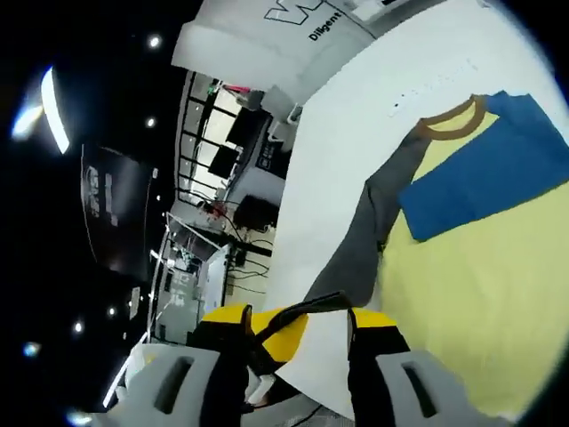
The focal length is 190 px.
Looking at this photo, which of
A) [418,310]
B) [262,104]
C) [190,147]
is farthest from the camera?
[190,147]

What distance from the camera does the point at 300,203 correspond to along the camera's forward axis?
54.5 cm

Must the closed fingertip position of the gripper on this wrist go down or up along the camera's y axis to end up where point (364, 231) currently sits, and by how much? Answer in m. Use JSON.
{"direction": "up", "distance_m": 0.042}

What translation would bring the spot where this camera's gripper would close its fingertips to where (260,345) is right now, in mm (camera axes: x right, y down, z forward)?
(-42, 49, 6)

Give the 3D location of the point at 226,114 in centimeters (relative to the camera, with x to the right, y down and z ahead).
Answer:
(-138.4, -216.2, 309.6)

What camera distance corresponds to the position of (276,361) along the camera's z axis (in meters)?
0.122

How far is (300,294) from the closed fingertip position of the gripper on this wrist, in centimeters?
28.9

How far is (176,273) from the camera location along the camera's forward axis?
14.634 feet

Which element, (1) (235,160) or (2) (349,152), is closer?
(2) (349,152)

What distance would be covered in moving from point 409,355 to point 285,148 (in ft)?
7.195

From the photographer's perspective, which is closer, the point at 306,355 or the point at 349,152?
the point at 306,355

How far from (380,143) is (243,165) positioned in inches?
88.22

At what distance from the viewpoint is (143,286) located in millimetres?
4055

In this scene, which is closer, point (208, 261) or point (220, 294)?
point (220, 294)

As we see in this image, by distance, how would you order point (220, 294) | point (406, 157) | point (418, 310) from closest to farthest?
point (418, 310), point (406, 157), point (220, 294)

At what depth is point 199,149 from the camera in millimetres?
3968

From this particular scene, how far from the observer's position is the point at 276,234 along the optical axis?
612mm

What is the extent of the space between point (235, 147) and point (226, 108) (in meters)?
0.945

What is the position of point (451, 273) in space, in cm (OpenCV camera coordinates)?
(17.7, 5.8, 15.4)

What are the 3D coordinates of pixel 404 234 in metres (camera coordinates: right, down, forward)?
(0.151, 0.016, 0.231)

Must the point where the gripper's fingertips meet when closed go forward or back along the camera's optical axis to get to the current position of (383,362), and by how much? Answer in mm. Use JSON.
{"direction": "back", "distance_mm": 79}

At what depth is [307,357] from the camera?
0.299 m

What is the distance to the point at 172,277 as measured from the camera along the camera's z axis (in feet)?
14.407

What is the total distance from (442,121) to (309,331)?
451 millimetres

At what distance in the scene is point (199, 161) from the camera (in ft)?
14.262

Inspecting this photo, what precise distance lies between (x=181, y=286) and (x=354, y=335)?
225.55 inches

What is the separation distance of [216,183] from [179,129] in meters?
2.002
